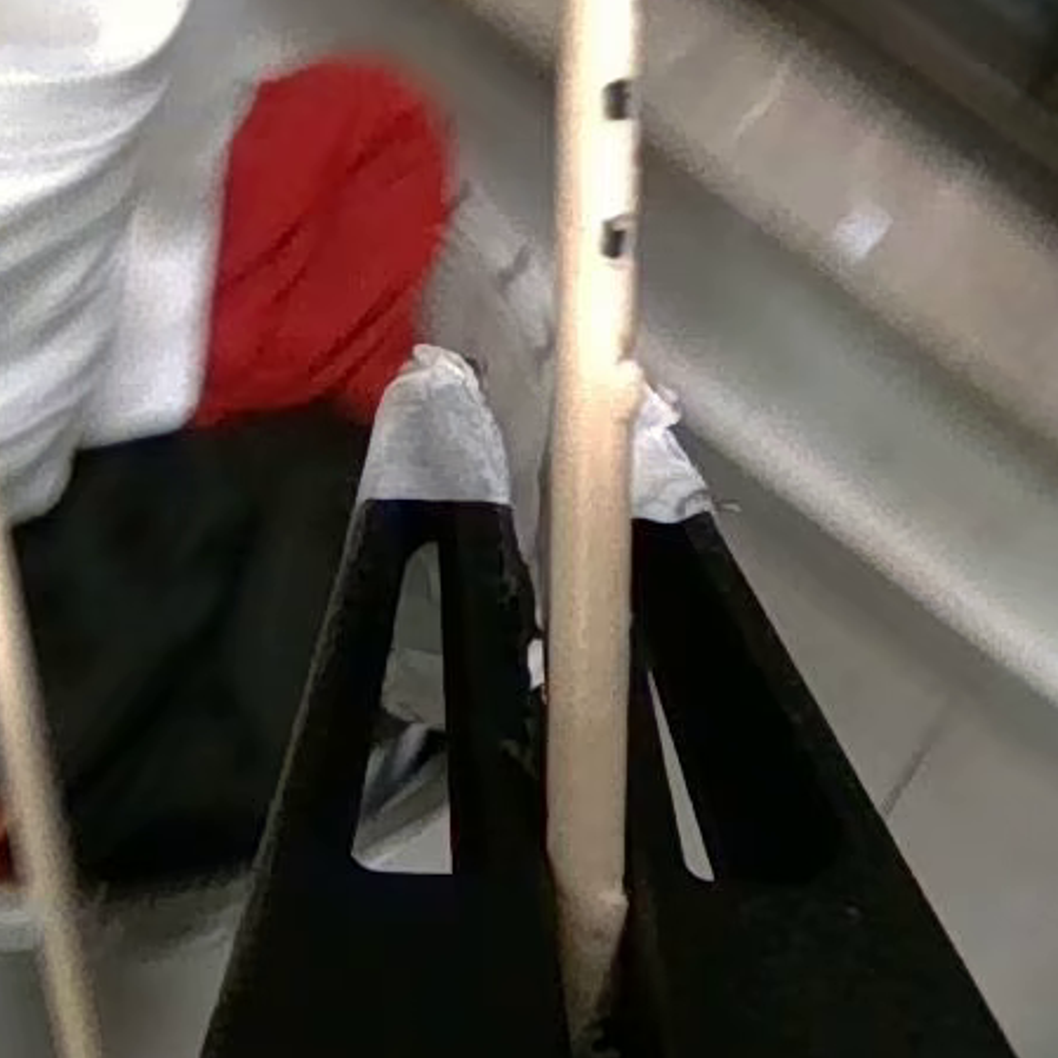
Taking its longest dimension, the red cloth at (338, 156) measures about one hundred thirty-seven millimetres.
The distance from the black garment at (180, 561) to the red cloth at (338, 156) is one hundred sixty-five millimetres.
